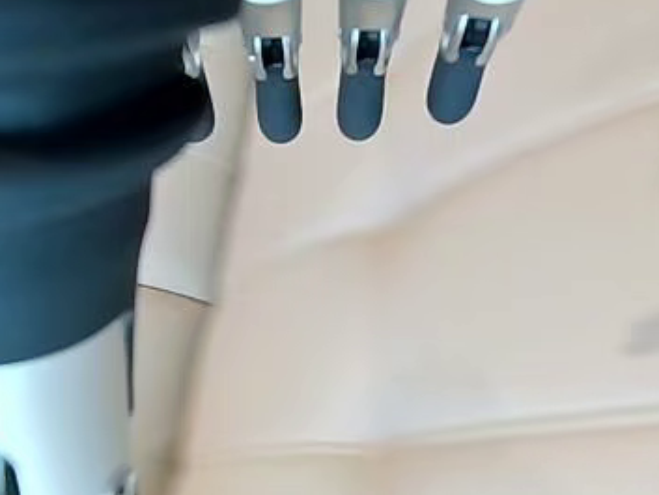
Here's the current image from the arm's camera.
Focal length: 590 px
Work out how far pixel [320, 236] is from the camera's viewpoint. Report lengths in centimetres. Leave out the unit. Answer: 52.0
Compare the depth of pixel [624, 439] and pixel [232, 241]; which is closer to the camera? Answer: pixel [624, 439]
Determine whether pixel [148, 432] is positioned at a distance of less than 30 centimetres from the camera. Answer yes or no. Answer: no
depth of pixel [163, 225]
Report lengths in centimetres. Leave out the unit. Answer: 72.3
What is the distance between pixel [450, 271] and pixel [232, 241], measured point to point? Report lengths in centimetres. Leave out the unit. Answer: 28.2
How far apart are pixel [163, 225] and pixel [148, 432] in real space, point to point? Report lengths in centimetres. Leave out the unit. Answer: 26.1
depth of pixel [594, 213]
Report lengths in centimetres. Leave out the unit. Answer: 35.9
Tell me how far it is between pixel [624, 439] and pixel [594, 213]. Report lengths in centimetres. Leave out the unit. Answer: 12.5
